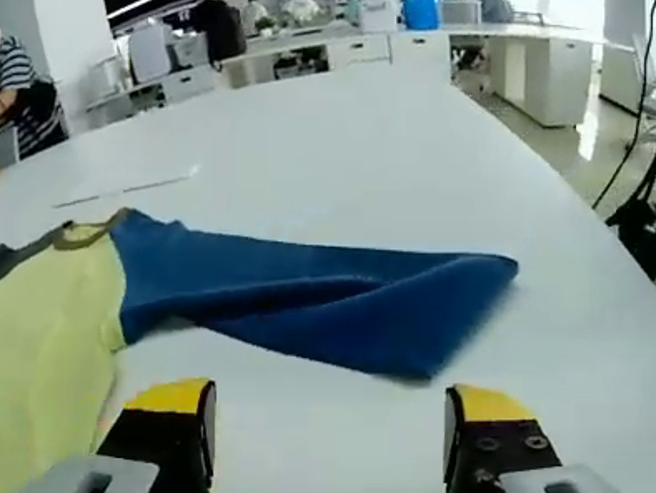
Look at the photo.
Q: what is distance of pixel 185,84 to the camera
A: 2.083 meters
Q: What's the 3D distance the blue sleeve near 310,298 to pixel 185,84?
A: 2.368 meters
Q: How far back is pixel 29,250 relative to pixel 493,250, as seen by the camera?
A: 0.116 meters
Q: nearer the camera? pixel 100,298 or pixel 495,5
A: pixel 100,298
Q: Need to know if the blue sleeve near 310,298 is further from the camera than pixel 352,92. Reply YES or NO.
A: NO
Q: How much distance separates the camera from pixel 322,483?
A: 0.135 meters
